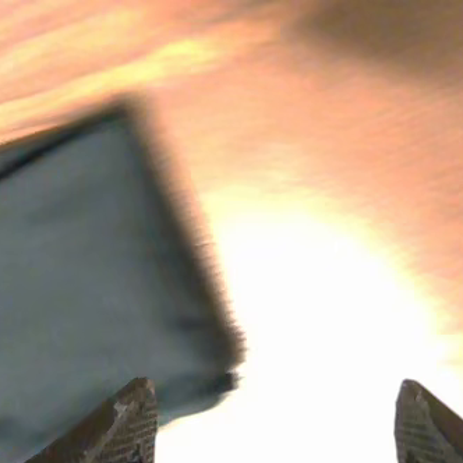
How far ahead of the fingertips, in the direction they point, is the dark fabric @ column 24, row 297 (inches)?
Close to 5.8 inches.

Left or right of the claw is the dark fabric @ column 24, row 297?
Left, no doubt.

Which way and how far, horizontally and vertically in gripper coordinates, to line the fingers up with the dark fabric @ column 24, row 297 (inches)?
It's 5.6 inches left and 2.3 inches down.

